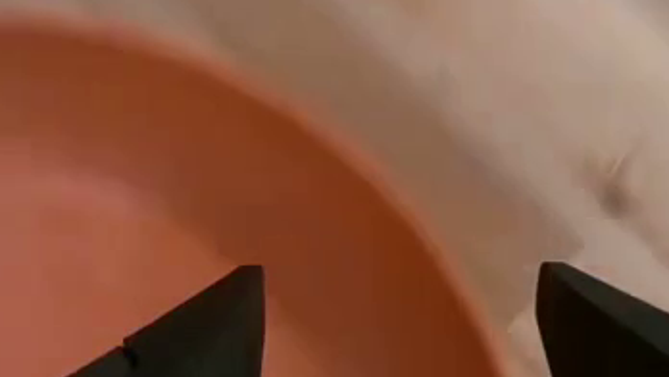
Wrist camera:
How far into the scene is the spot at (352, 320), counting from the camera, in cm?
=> 16.8
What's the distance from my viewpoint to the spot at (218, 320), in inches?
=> 3.1
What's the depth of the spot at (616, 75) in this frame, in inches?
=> 6.7
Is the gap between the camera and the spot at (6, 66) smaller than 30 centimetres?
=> yes
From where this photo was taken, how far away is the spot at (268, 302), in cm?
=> 16.7
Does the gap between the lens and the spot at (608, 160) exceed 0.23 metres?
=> no
